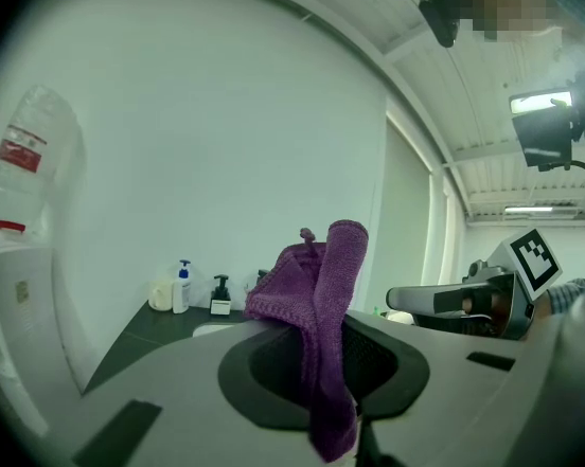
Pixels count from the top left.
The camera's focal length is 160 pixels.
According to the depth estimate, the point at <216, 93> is 0.523 m from the camera.
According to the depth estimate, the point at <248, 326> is 0.078 m from the camera.
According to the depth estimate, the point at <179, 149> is 0.496 m from the camera.
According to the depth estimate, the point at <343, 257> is 0.088 m from the camera.
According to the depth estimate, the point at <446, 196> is 1.985 m from the camera.
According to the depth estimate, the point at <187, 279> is 0.490 m from the camera.
